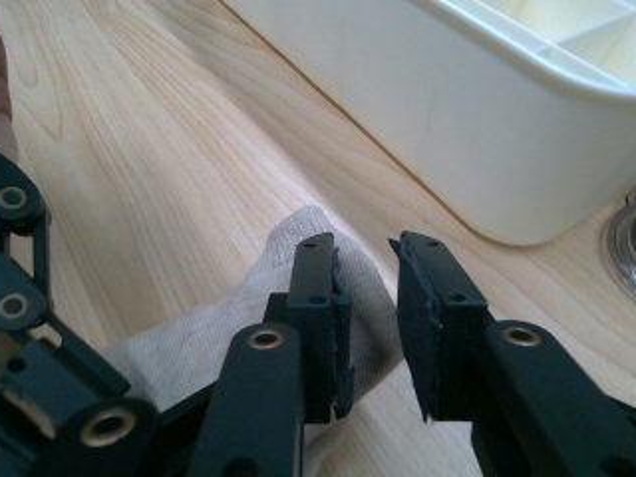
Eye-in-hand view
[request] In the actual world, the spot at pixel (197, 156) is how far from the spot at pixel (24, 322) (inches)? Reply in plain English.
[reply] A string stretched from the spot at pixel (197, 156) to the spot at pixel (24, 322) would measure 4.9 inches.
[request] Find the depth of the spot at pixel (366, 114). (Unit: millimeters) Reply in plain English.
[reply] Measured from the camera, the spot at pixel (366, 114) is 198 millimeters away.
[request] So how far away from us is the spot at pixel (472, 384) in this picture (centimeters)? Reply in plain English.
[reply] From where the picture was taken, the spot at pixel (472, 384) is about 7.2 centimeters away.
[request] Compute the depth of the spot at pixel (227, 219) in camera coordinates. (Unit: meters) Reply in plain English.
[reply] The spot at pixel (227, 219) has a depth from the camera of 0.177 meters.
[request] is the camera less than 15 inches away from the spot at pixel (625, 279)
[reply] Yes
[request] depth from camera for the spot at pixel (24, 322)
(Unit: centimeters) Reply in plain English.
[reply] Looking through the camera, the spot at pixel (24, 322) is about 8.8 centimeters away.
